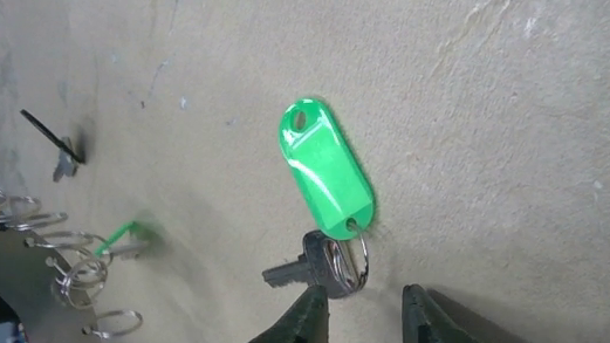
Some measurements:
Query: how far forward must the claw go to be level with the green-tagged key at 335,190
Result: 2.9 centimetres
